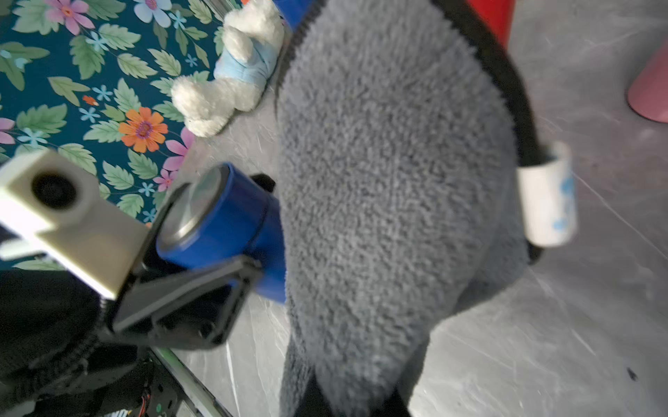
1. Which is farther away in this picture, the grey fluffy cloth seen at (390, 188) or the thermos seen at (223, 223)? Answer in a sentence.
Comparing the grey fluffy cloth seen at (390, 188) with the thermos seen at (223, 223), the object at greater depth is the thermos.
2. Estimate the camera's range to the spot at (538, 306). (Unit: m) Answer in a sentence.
Relative to the camera, the spot at (538, 306) sits at a depth of 0.225m.
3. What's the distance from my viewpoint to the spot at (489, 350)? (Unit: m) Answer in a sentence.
Looking through the camera, the spot at (489, 350) is about 0.230m away.
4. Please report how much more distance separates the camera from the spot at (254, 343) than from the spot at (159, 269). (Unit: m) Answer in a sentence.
Measured from the camera, the spot at (254, 343) sits behind the spot at (159, 269) by 0.207m.
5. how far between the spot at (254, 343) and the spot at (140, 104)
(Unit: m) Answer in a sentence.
distance from the spot at (254, 343) to the spot at (140, 104) is roughly 0.591m
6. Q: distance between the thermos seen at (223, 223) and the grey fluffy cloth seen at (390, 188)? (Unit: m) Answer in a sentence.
Measured point to point, the thermos seen at (223, 223) and the grey fluffy cloth seen at (390, 188) are 0.104m apart.
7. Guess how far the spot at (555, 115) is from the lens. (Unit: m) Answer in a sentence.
Measured from the camera, the spot at (555, 115) is 0.273m away.
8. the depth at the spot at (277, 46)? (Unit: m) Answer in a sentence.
The camera depth at the spot at (277, 46) is 0.495m.
